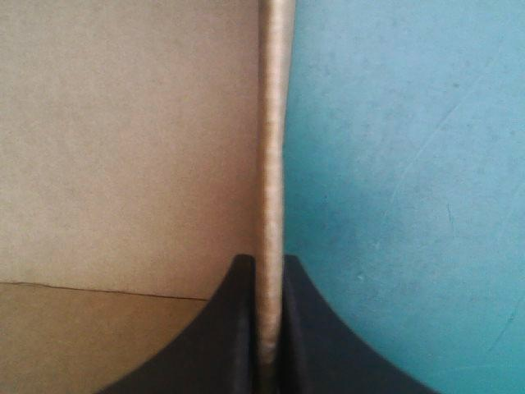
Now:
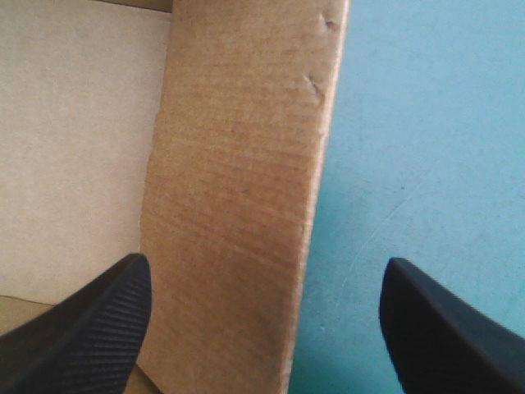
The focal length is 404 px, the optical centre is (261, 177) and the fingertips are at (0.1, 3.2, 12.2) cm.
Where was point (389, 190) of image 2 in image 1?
[438, 90]
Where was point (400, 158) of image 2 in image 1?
[451, 44]
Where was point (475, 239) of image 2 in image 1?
out of view
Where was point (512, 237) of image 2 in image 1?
out of view
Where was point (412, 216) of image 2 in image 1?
[471, 122]
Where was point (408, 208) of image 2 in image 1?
[465, 113]
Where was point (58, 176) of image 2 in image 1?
out of view
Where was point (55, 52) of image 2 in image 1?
out of view
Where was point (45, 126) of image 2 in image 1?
out of view
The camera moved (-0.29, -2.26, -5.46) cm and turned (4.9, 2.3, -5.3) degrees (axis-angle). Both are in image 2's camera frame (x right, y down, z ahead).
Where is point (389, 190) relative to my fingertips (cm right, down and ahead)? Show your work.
Match in image 1: (438, 90)
Lens distortion: small
Corrected for the turn = (438, 90) rotated by (-4.9, -2.3, 5.3) degrees = (422, 142)
Disparity in y = 142 − 190 = -48 px
Pixels from centre = 142 − 177 = -35 px
Depth = (focal length × move down − pixels from centre × move ahead) / disparity = (404 × (-2.26) − (-35) × (-5.46)) / (-48) = (-913.04 − 191.1) / (-48) = -1104.14 / (-48) = 23.0 cm
Right of the camera = (x − centre x) × depth / focal length = (389 − 261) × 23.0 / 404 = 7.3 cm
Down from the camera = (y − centre y) × depth / focal length = (190 − 177) × 23.0 / 404 = 0.7 cm
Offset = (right, down, depth) − fingertips = (7.3, 0.7, 23.0) − (0.1, 3.2, 12.2) = (7.2, -2.5, 10.8) cm
If I closed now, would that point be between the fingertips? no
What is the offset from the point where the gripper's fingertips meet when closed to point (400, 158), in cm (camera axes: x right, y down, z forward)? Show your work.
Match in image 1: (451, 44)
Lens distortion: small
Corrected for the turn = (451, 44) rotated by (-4.9, -2.3, 5.3) degrees = (437, 100)
Disparity in y = 100 − 158 = -58 px
Pixels from centre = 100 − 177 = -77 px
Depth = (focal length × move down − pixels from centre × move ahead) / disparity = (404 × (-2.26) − (-77) × (-5.46)) / (-58) = (-913.04 − 420.42) / (-58) = -1333.46 / (-58) = 23.0 cm
Right of the camera = (x − centre x) × depth / focal length = (400 − 261) × 23.0 / 404 = 7.9 cm
Down from the camera = (y − centre y) × depth / focal length = (158 − 177) × 23.0 / 404 = -1.1 cm
Offset = (right, down, depth) − fingertips = (7.9, -1.1, 23.0) − (0.1, 3.2, 12.2) = (7.8, -4.3, 10.8) cm
If I closed now, would that point be between the fingertips? no
